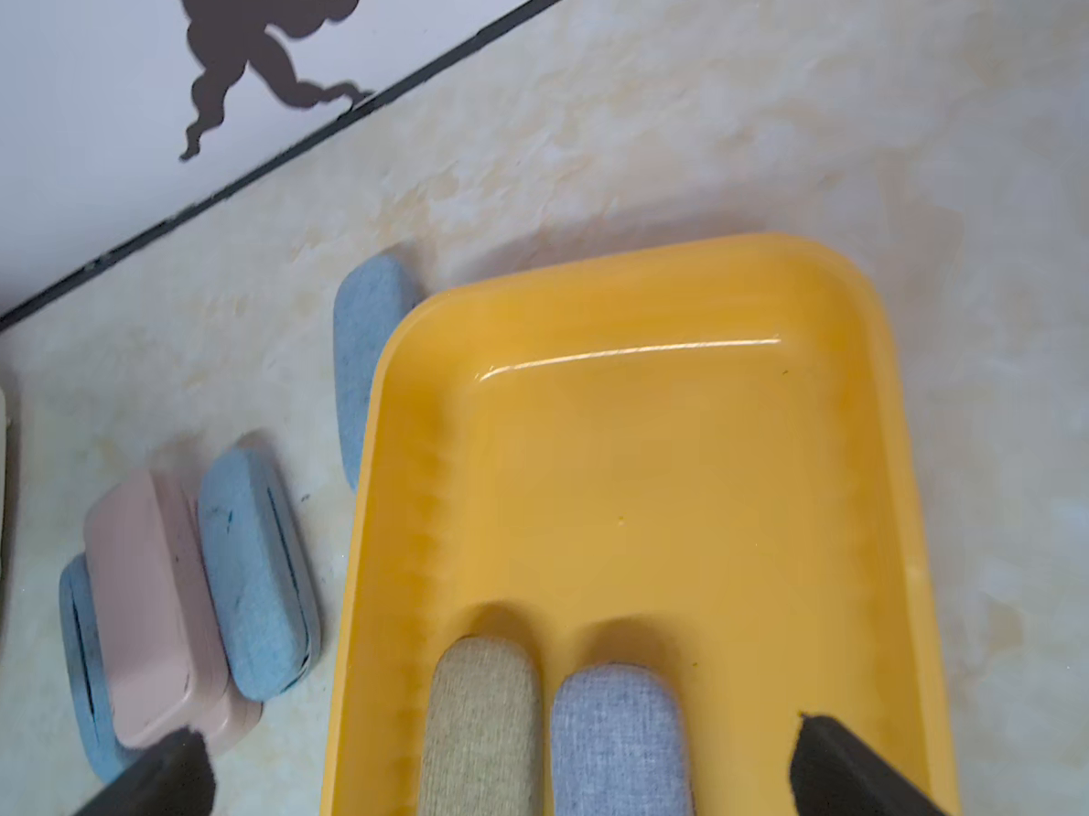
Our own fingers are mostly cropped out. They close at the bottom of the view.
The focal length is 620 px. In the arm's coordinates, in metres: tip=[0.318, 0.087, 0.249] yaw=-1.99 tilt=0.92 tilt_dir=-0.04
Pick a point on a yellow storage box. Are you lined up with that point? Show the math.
Yellow storage box: pixel (607, 273)
Where the gripper would land, going straight down: (727, 706)
Gap right in the image ~ -0.029 m
Gap up in the image ~ 0.192 m
Image right, in the arm's axes = (cos(yaw), sin(yaw)) = (cos(-1.99), sin(-1.99)) = (-0.407, -0.913)
Image up, in the arm's axes = (-sin(yaw), cos(yaw)) = (0.913, -0.407)
Move = gap right * image right + gap up * image up = -0.029 * (-0.407, -0.913) + 0.192 * (0.913, -0.407) = (0.187, -0.052) m
Goal = tip + move = (0.318, 0.087) + (0.187, -0.052) = (0.505, 0.035) m
Distance to move = sqrt(0.187**2 + (-0.052)**2) = 0.194 m
Lined up (within 0.02 m)? 0.194 >= 0.02, so no
